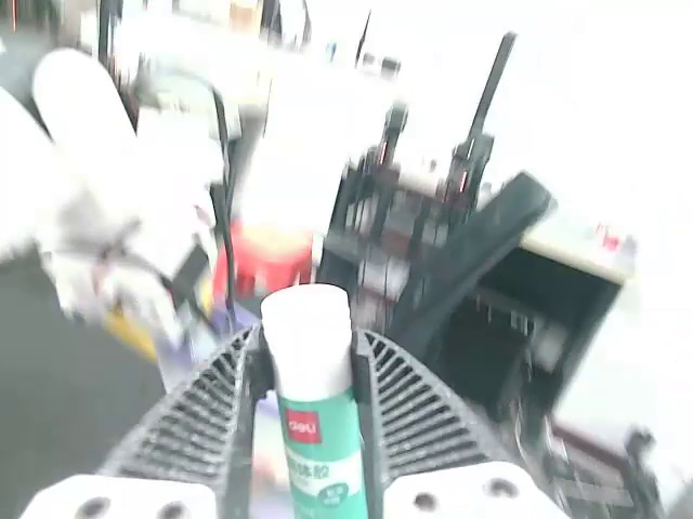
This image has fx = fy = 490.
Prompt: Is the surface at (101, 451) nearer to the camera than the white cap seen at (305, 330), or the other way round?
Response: the white cap seen at (305, 330)

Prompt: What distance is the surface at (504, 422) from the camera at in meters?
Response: 1.87 m

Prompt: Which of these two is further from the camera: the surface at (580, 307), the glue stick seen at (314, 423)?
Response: the surface at (580, 307)

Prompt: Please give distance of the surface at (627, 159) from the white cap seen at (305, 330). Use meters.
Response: 1.81 m

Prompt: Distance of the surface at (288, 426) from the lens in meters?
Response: 0.12 m

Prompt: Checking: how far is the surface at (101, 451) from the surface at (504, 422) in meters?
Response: 1.76 m

